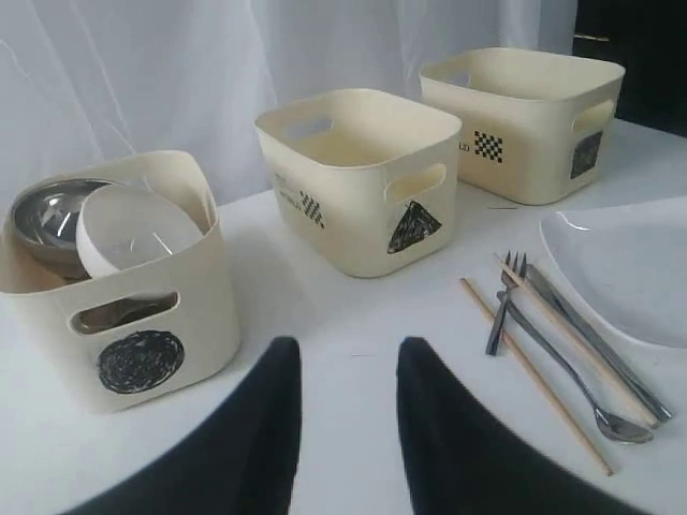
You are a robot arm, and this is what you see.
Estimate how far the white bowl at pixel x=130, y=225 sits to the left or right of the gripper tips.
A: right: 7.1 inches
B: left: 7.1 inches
B: left: 7.1 inches

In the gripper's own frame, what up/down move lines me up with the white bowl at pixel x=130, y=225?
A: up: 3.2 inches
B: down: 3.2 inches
B: down: 3.2 inches

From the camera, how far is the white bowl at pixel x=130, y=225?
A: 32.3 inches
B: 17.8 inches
B: 17.8 inches

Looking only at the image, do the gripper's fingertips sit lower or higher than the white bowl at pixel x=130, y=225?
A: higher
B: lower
B: lower

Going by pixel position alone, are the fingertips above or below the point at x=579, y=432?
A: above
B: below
A: above

